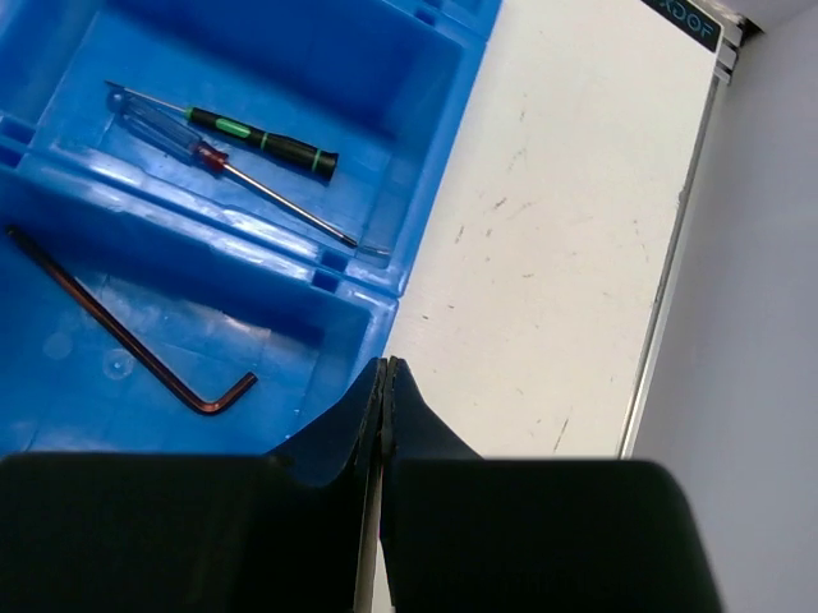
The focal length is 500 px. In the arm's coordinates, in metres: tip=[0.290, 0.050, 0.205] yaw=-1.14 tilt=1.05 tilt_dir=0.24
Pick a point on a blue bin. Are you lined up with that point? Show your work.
Blue bin: at (276, 284)
Where the gripper would land, going straight down: (308, 375)
Error right in the picture ~ -0.027 m
Error up in the picture ~ 0.042 m
Picture right, in the arm's axes = (cos(yaw), sin(yaw)) = (cos(-1.14), sin(-1.14)) = (0.418, -0.909)
Picture up, in the arm's axes = (-sin(yaw), cos(yaw)) = (0.909, 0.418)
Move = error right * picture right + error up * picture up = -0.027 * (0.418, -0.909) + 0.042 * (0.909, 0.418) = (0.027, 0.042) m
New position = tip + move = (0.290, 0.050) + (0.027, 0.042) = (0.317, 0.092) m
Length of the move = sqrt(0.027**2 + 0.042**2) = 0.050 m
Lined up (within 0.02 m)? 0.050 >= 0.02, so no
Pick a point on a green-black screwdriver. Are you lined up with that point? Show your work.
Green-black screwdriver: at (304, 156)
Where the gripper would land, going straight down: (308, 375)
Error right in the picture ~ -0.009 m
Error up in the picture ~ 0.142 m
Picture right, in the arm's axes = (cos(yaw), sin(yaw)) = (cos(-1.14), sin(-1.14)) = (0.418, -0.909)
Picture up, in the arm's axes = (-sin(yaw), cos(yaw)) = (0.909, 0.418)
Move = error right * picture right + error up * picture up = -0.009 * (0.418, -0.909) + 0.142 * (0.909, 0.418) = (0.125, 0.068) m
New position = tip + move = (0.290, 0.050) + (0.125, 0.068) = (0.415, 0.118) m
Length of the move = sqrt(0.125**2 + 0.068**2) = 0.142 m
Lined up (within 0.02 m)? 0.142 >= 0.02, so no
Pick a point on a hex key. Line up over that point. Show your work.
Hex key: at (30, 248)
Where the gripper would land, going straight down: (308, 375)
Error right in the picture ~ -0.160 m
Error up in the picture ~ 0.069 m
Picture right, in the arm's axes = (cos(yaw), sin(yaw)) = (cos(-1.14), sin(-1.14)) = (0.418, -0.909)
Picture up, in the arm's axes = (-sin(yaw), cos(yaw)) = (0.909, 0.418)
Move = error right * picture right + error up * picture up = -0.160 * (0.418, -0.909) + 0.069 * (0.909, 0.418) = (-0.004, 0.174) m
New position = tip + move = (0.290, 0.050) + (-0.004, 0.174) = (0.286, 0.224) m
Length of the move = sqrt((-0.004)**2 + 0.174**2) = 0.174 m
Lined up before the move (within 0.02 m)? 0.174 >= 0.02, so no
